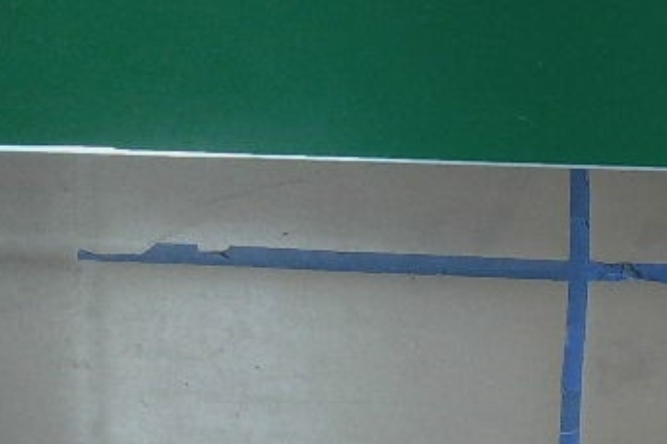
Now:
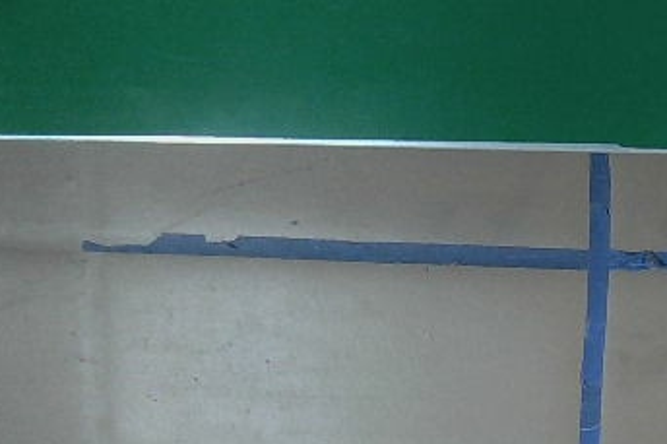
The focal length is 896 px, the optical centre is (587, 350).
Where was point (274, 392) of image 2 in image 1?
[264, 397]
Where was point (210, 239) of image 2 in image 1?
[202, 249]
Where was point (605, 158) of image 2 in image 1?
[584, 173]
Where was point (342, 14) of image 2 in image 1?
[335, 35]
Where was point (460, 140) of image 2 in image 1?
[447, 156]
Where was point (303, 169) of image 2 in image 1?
[294, 182]
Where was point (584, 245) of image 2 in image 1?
[564, 256]
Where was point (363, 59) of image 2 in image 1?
[355, 78]
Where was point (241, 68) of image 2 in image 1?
[238, 86]
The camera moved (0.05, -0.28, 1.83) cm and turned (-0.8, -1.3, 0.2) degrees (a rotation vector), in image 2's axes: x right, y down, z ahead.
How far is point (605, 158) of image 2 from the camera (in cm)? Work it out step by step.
Same point in image 1: (584, 173)
Lens distortion: small
Corrected for the turn = (584, 173) rotated by (0.8, 1.3, -0.2) degrees = (604, 160)
Parallax in y = 160 - 158 = 2 px, too small to triangulate
Estimated depth: about 42.4 cm
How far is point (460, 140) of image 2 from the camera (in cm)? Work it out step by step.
Same point in image 1: (447, 156)
Lens distortion: small
Corrected for the turn = (447, 156) rotated by (0.8, 1.3, -0.2) degrees = (467, 144)
Parallax in x = 467 - 460 = 7 px, too small to triangulate
Estimated depth: about 35.1 cm
